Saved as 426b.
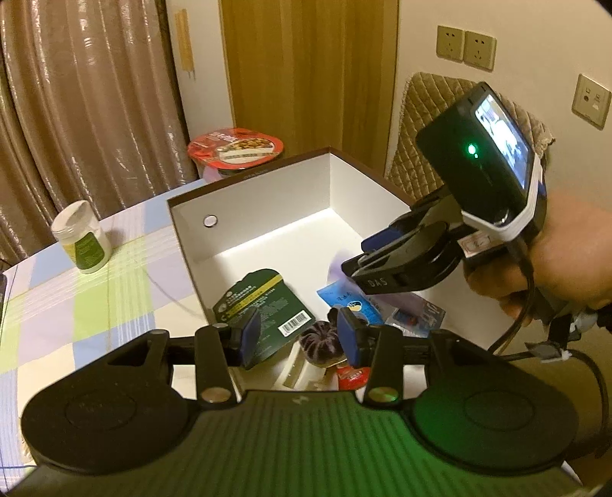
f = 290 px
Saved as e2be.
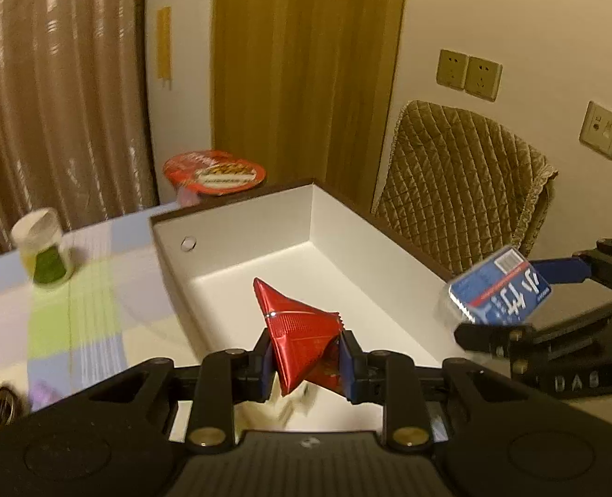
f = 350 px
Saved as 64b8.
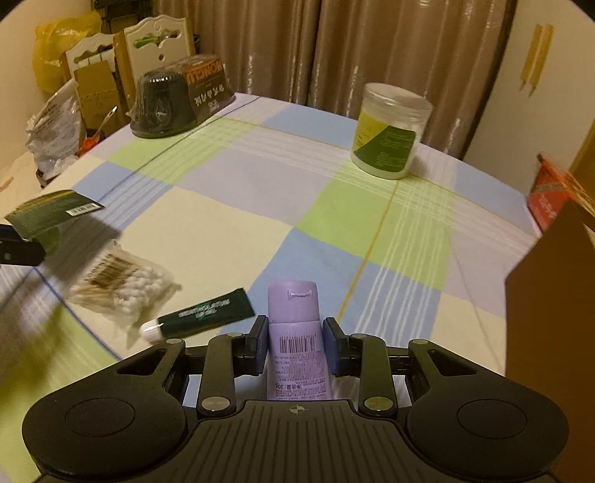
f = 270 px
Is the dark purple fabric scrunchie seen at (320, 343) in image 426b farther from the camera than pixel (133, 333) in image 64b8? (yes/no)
yes
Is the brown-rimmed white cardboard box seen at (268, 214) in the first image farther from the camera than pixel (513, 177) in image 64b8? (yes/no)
no
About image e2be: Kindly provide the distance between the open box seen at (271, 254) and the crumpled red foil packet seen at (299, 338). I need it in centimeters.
39.9
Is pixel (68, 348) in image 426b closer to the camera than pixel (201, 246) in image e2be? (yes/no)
yes
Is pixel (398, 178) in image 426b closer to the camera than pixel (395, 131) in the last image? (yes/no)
no
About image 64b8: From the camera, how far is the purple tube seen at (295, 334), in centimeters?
11.8
